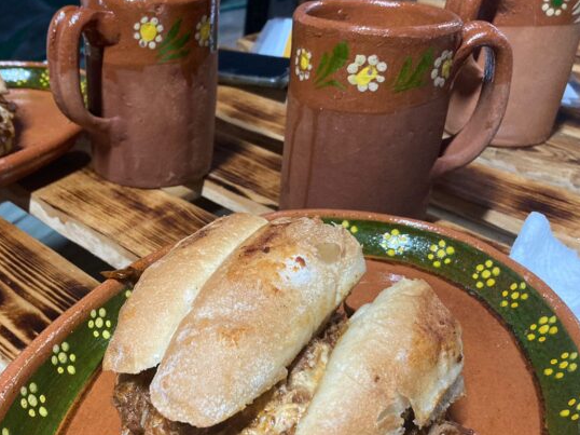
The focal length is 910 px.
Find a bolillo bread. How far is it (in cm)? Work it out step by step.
Position in the image: (256, 318)
Edges: (165, 416), (340, 228)
Span in the image = √((340 − 165)² + (416 − 228)²) = 257 px
Real span ≈ 9.9 cm
Distance = focal length × real span ÷ span in the image = 910 × 9.9 ÷ 257 = 35.1 cm
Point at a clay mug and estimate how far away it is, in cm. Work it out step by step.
Position in the image: (382, 103)
Edges: (285, 206), (459, 18)
Span in the image = √((459 − 285)² + (206 − 18)²) = 256 px
Real span ≈ 13.2 cm
Distance = focal length × real span ÷ span in the image = 910 × 13.2 ÷ 256 = 46.9 cm
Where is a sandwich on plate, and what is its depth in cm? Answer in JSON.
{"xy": [281, 389], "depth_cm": 36.0}
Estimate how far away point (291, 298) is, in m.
0.359
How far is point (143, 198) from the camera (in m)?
0.580
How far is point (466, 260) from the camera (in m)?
0.444
